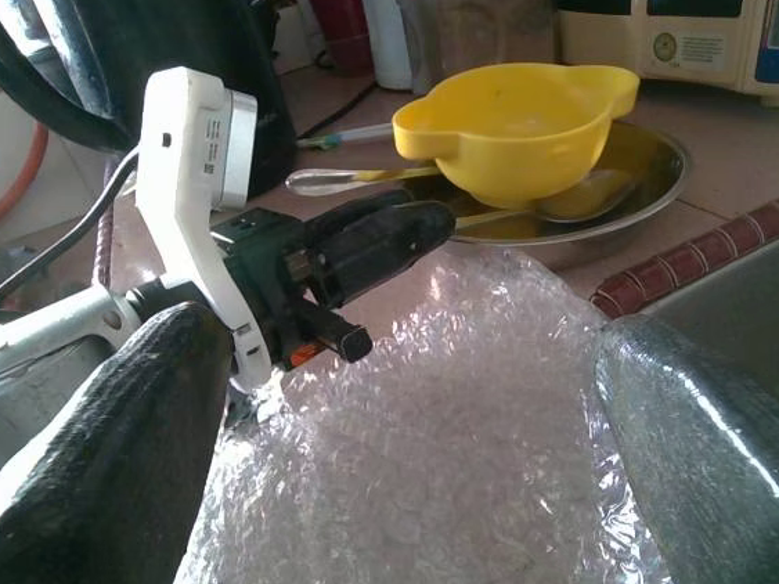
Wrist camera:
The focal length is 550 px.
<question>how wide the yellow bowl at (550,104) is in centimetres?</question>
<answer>10.8 centimetres</answer>
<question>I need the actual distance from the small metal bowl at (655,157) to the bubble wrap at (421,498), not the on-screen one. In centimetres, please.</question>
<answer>24.4 centimetres</answer>
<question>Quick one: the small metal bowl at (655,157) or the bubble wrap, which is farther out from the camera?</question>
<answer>the small metal bowl</answer>
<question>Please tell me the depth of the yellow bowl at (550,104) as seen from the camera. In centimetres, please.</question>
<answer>32.7 centimetres</answer>
